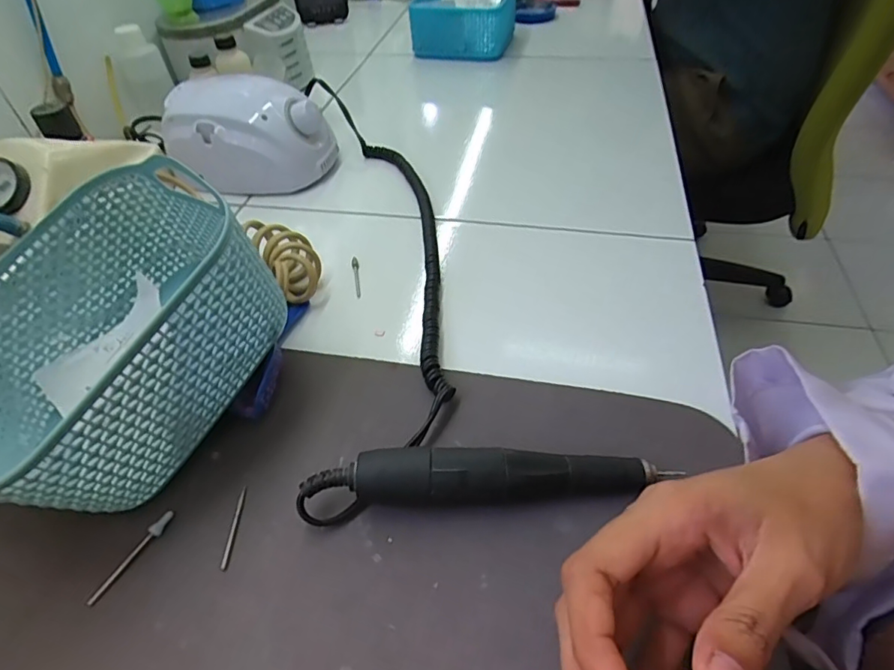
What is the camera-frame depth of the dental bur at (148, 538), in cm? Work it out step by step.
Edges: (174, 511), (86, 603)
Actual span across the line of sight ≈ 6.2 cm
Apparent span = √((174 - 86)² + (603 - 511)²) = 127 px
Focal length ≈ 500 px
Distance = focal length · actual span / apparent span = 500 · 6.2 / 127 = 24.4 cm
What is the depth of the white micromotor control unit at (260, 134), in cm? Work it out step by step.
Edges: (161, 136), (335, 137)
Actual span across the line of sight ≈ 16.6 cm
Apparent span = √((335 - 161)² + (137 - 136)²) = 174 px
Distance = focal length · actual span / apparent span = 500 · 16.6 / 174 = 47.7 cm
